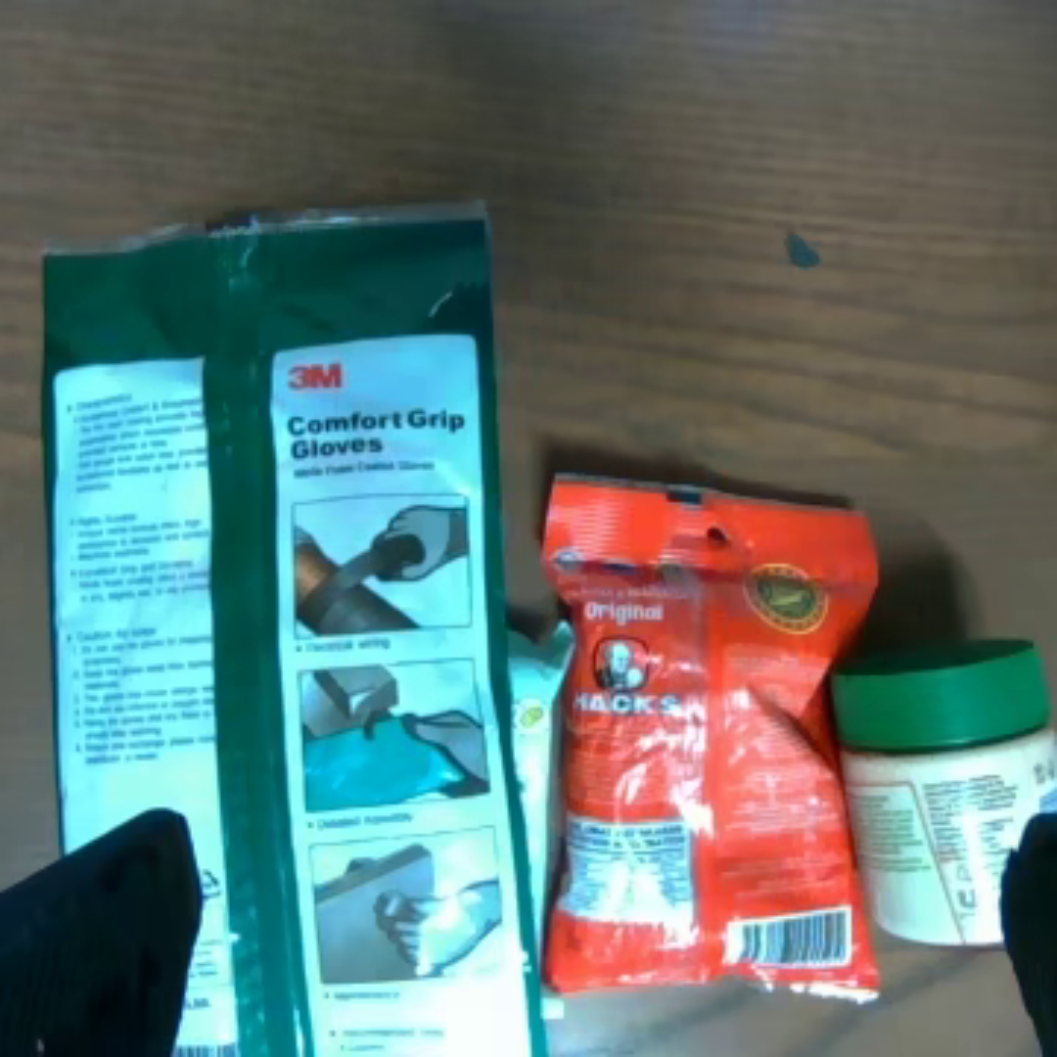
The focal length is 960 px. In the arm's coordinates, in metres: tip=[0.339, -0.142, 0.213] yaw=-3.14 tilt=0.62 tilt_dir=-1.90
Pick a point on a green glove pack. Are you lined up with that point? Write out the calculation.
Green glove pack: pixel (271, 353)
Spot straight below the gripper: (443, 725)
Offset right in the image ≈ -0.053 m
Offset up in the image ≈ 0.107 m
Image right, in the arm's axes = (cos(yaw), sin(yaw)) = (cos(-3.14), sin(-3.14)) = (-1.000, -0.002)
Image up, in the arm's axes = (-sin(yaw), cos(yaw)) = (0.002, -1.000)
Move = offset right * image right + offset up * image up = -0.053 * (-1.000, -0.002) + 0.107 * (0.002, -1.000) = (0.053, -0.107) m
Goal = tip + move = (0.339, -0.142) + (0.053, -0.107) = (0.392, -0.249) m
Distance to move = sqrt(0.053^2 + (-0.107)^2) = 0.119 m
Lined up (within 0.02 m)? 0.119 >= 0.02, so no
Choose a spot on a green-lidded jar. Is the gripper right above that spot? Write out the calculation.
Green-lidded jar: pixel (943, 706)
Spot straight below the gripper: (443, 725)
Offset right in the image ≈ 0.145 m
Offset up in the image ≈ 0.007 m
Image right, in the arm's axes = (cos(yaw), sin(yaw)) = (cos(-3.14), sin(-3.14)) = (-1.000, -0.002)
Image up, in the arm's axes = (-sin(yaw), cos(yaw)) = (0.002, -1.000)
Move = offset right * image right + offset up * image up = 0.145 * (-1.000, -0.002) + 0.007 * (0.002, -1.000) = (-0.145, -0.007) m
Goal = tip + move = (0.339, -0.142) + (-0.145, -0.007) = (0.194, -0.149) m
Distance to move = sqrt((-0.145)^2 + (-0.007)^2) = 0.145 m
Lined up (within 0.02 m)? 0.145 >= 0.02, so no
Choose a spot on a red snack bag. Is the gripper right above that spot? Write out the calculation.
Red snack bag: pixel (714, 585)
Spot straight below the gripper: (443, 725)
Offset right in the image ≈ 0.084 m
Offset up in the image ≈ 0.043 m
Image right, in the arm's axes = (cos(yaw), sin(yaw)) = (cos(-3.14), sin(-3.14)) = (-1.000, -0.002)
Image up, in the arm's axes = (-sin(yaw), cos(yaw)) = (0.002, -1.000)
Move = offset right * image right + offset up * image up = 0.084 * (-1.000, -0.002) + 0.043 * (0.002, -1.000) = (-0.084, -0.043) m
Goal = tip + move = (0.339, -0.142) + (-0.084, -0.043) = (0.255, -0.185) m
Distance to move = sqrt((-0.084)^2 + (-0.043)^2) = 0.094 m
Lined up (within 0.02 m)? 0.094 >= 0.02, so no
